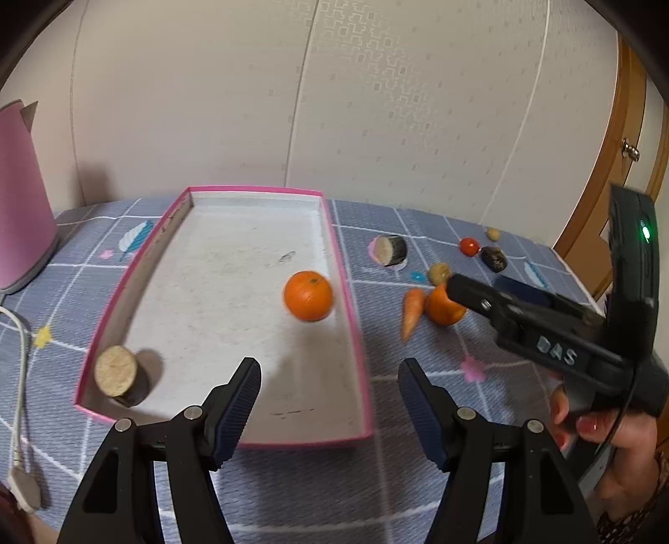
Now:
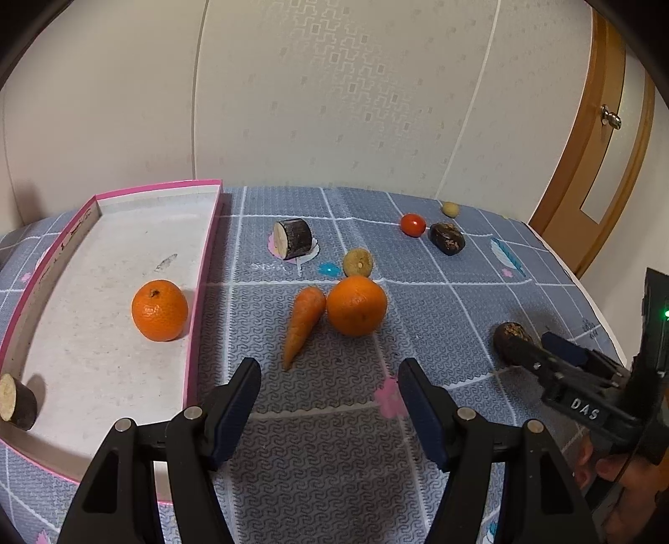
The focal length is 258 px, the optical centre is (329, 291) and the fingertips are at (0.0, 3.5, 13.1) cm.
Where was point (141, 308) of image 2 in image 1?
[303, 292]
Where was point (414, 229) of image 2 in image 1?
[471, 250]
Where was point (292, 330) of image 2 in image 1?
[406, 318]
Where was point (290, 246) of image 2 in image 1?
[394, 256]
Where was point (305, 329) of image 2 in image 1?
[417, 318]
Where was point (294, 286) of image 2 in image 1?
[399, 287]
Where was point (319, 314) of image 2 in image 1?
[424, 307]
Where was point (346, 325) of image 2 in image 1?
[442, 317]
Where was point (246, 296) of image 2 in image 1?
[365, 291]
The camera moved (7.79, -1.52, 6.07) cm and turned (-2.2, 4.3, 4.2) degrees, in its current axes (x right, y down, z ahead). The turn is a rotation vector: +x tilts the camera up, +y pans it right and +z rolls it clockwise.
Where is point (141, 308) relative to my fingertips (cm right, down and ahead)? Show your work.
In image 1: (303, 292)
Lens distortion: too large to triangulate
Estimated depth: about 12.3 cm
Right of the camera: about -11.1 cm
Down from the camera: about 1.0 cm
From the fingertips = (right, down, depth) - fingertips = (-11.1, 1.0, 12.3) - (0.0, 3.5, 13.1) = (-11.1, -2.5, -0.8) cm
Between the fingers? no
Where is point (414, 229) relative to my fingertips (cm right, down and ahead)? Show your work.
In image 1: (471, 250)
Lens distortion: too large to triangulate
Estimated depth: about 28.2 cm
Right of the camera: about 9.9 cm
Down from the camera: about -7.3 cm
From the fingertips = (right, down, depth) - fingertips = (9.9, -7.3, 28.2) - (0.0, 3.5, 13.1) = (9.9, -10.8, 15.1) cm
Between the fingers? no
